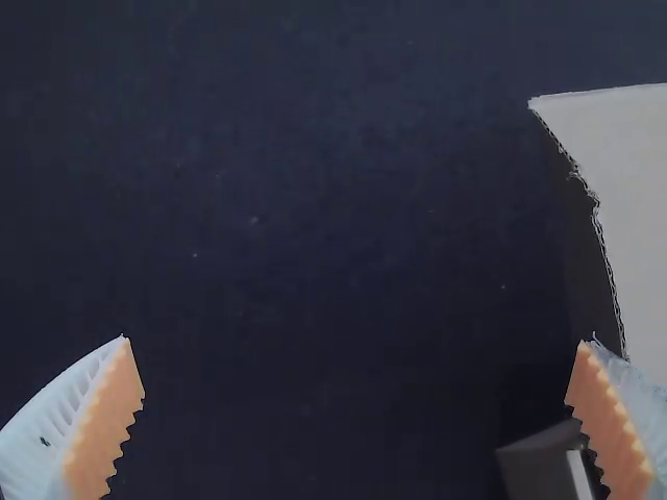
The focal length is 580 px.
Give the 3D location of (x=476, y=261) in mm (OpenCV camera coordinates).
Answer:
(64, 1, 310)

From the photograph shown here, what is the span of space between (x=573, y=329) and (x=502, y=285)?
5.0 centimetres

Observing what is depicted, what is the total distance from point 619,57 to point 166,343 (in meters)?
0.376

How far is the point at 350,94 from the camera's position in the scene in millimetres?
336

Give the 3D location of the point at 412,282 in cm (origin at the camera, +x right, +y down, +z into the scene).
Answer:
(2.8, 1.2, 30.3)

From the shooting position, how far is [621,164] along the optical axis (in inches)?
7.46

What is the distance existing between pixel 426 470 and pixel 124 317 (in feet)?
0.576

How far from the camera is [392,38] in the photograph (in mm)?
355

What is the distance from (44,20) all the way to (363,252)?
30.6 centimetres

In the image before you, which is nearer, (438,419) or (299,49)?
(438,419)

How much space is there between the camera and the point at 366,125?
0.330m

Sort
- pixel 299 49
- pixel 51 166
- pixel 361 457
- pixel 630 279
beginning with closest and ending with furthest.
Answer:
pixel 630 279 < pixel 361 457 < pixel 51 166 < pixel 299 49

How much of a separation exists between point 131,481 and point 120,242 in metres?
0.131

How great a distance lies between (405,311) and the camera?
0.298 meters

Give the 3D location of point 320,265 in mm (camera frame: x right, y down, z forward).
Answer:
(-20, 2, 301)

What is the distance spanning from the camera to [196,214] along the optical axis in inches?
11.90

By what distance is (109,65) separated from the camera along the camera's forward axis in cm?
32.8

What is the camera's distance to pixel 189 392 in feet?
0.894

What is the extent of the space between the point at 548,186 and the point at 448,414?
0.149 m

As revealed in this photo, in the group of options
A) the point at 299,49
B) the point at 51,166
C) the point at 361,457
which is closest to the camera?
the point at 361,457

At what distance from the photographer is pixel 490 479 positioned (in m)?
0.273

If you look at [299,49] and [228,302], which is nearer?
[228,302]
